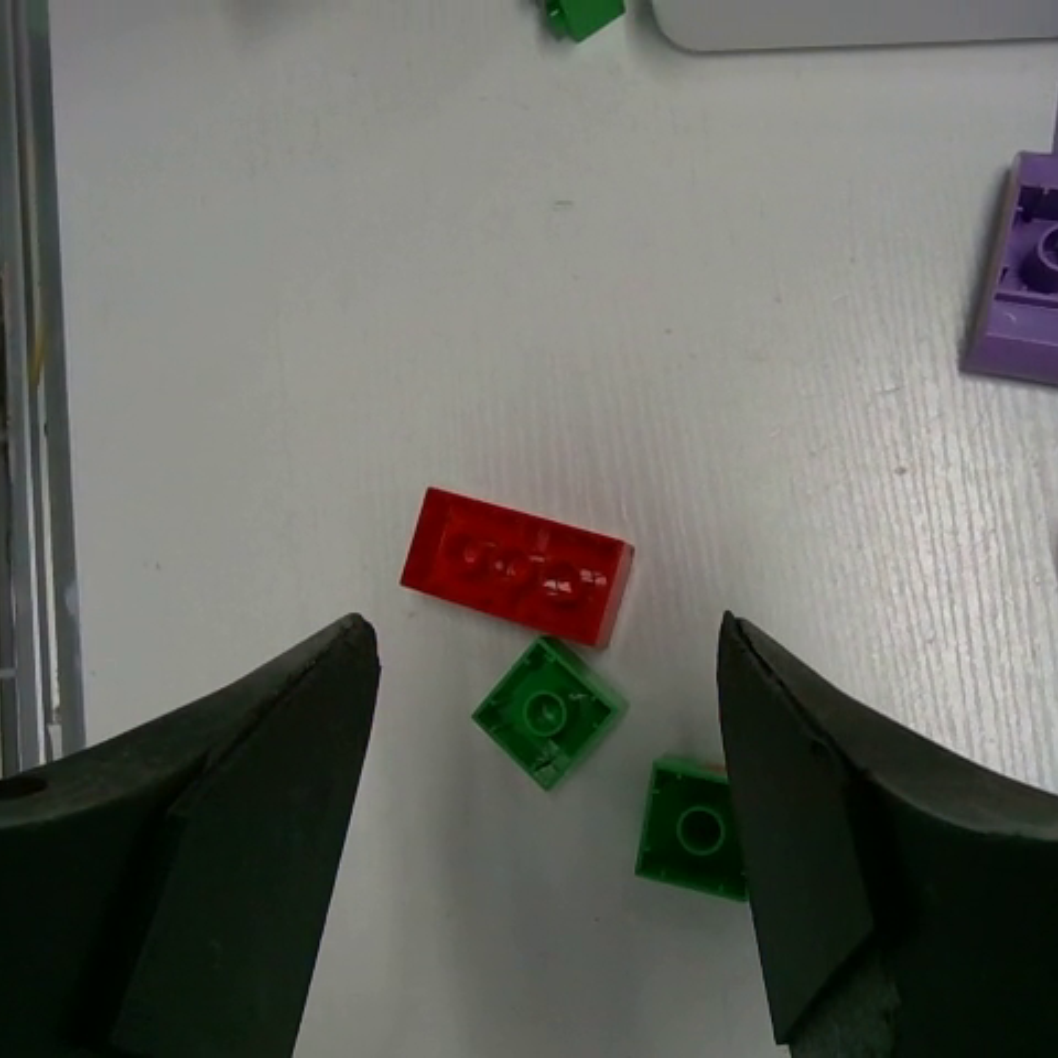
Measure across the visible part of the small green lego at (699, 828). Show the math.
Actual size ~ 3.3 cm
Edge pixels: (690, 888), (710, 768)
Size in the image = sqrt((710 - 690)**2 + (888 - 768)**2) = 122 px
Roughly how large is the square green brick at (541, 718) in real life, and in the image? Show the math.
Actual size ~ 3.5 cm
Edge pixels: (507, 754), (588, 670)
Size in the image = sqrt((588 - 507)**2 + (754 - 670)**2) = 117 px
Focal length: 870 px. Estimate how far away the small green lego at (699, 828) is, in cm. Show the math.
Distance = focal length * actual size / size in the image = 870 * 3.3 / 122 = 23.5 cm
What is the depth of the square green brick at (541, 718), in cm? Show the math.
Distance = focal length * actual size / size in the image = 870 * 3.5 / 117 = 26.0 cm
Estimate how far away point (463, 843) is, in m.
0.274
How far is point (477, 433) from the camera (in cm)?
28.6
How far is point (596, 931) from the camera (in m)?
0.261
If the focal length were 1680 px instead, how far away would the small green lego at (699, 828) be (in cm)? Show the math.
Distance = focal length * actual size / size in the image = 1680 * 3.3 / 122 = 45.4 cm
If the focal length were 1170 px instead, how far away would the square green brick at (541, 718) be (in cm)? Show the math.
Distance = focal length * actual size / size in the image = 1170 * 3.5 / 117 = 35.0 cm
